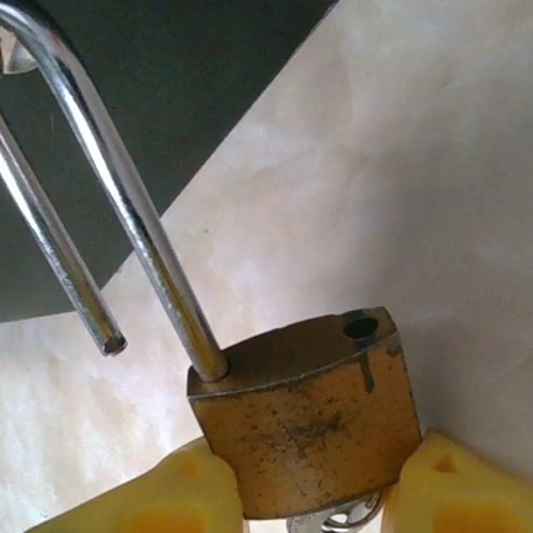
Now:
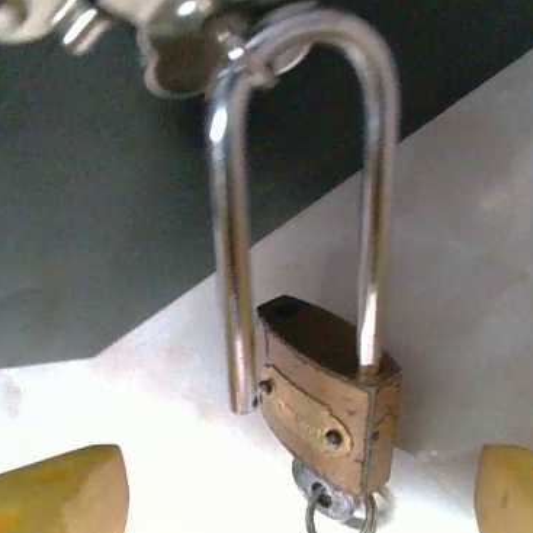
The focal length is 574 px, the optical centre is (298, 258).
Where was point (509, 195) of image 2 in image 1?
[343, 83]
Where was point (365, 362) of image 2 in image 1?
moved
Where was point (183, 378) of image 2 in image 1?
[152, 324]
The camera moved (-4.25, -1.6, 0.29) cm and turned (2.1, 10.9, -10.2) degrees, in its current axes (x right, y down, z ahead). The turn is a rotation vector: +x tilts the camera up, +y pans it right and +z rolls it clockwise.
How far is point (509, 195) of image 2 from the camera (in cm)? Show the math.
In image 1: (343, 83)
Lens distortion: small
Corrected for the turn = (343, 83) rotated by (-2.1, -10.9, 10.2) degrees = (262, 107)
Parallax in x = 262 − 509 = -247 px
Pixels from centre = 262 − 298 = -36 px
Depth = (focal length × move right − pixels from centre × move ahead) / parallax = (574 × (-4.25) − (-36) × 0.29) / (-247) = (-2439.5 − (-10.44)) / (-247) = -2429.06 / (-247) = 9.8 cm
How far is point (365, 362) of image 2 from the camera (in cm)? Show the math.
In image 1: it moved, so can't triangulate
Depth ≈ 9.0 cm
